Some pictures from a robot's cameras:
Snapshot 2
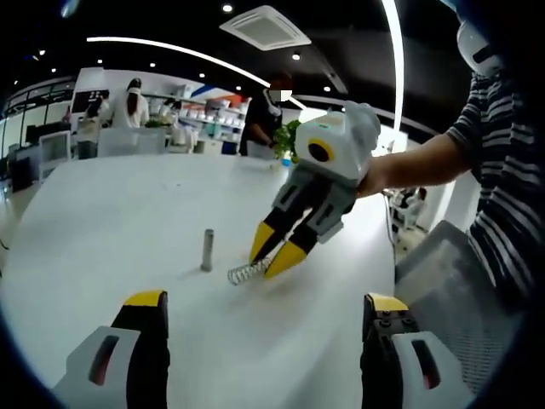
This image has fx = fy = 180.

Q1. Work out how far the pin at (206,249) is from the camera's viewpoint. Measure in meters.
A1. Roughly 0.21 meters

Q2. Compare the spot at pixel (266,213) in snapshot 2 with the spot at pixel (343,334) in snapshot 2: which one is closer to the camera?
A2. The spot at pixel (343,334) in snapshot 2

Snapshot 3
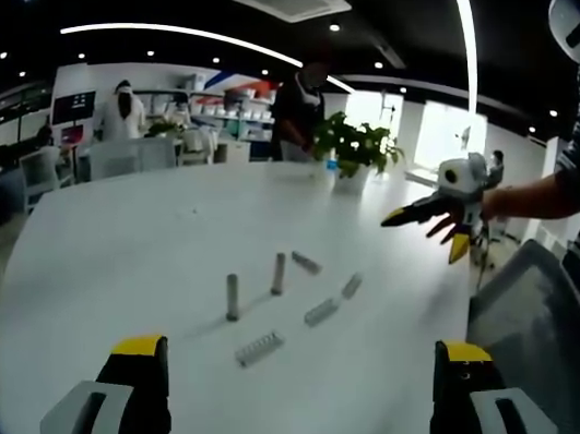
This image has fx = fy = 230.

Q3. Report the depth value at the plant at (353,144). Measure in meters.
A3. Roughly 0.88 meters

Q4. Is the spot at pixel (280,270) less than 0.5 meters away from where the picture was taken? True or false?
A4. True

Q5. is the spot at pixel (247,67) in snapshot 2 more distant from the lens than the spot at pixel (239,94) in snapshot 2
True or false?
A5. False

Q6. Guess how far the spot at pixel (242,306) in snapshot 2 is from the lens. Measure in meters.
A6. Roughly 0.18 meters

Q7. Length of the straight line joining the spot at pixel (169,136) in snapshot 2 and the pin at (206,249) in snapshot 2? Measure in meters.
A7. Roughly 2.78 meters

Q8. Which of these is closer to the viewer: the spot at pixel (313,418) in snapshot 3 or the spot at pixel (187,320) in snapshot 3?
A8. The spot at pixel (313,418) in snapshot 3

